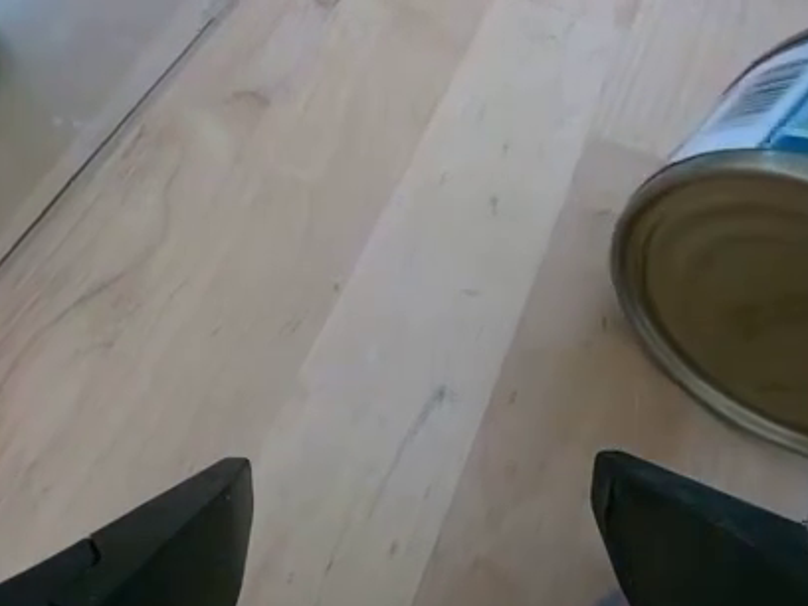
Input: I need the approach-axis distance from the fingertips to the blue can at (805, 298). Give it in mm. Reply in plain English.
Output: Ignoring sideways offset, the blue can at (805, 298) is ahead of the fingertips along the tool axis by 26 millimetres.
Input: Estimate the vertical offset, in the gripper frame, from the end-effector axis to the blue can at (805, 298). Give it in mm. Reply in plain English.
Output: The up/down offset of the blue can at (805, 298) from the tool axis, in the gripper's frame, is 25 millimetres up.
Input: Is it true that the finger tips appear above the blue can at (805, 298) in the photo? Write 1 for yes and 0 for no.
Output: 0.
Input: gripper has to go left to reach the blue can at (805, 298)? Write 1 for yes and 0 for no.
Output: 0
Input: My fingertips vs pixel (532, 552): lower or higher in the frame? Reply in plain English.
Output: In the frame, the fingertips appear higher than pixel (532, 552).
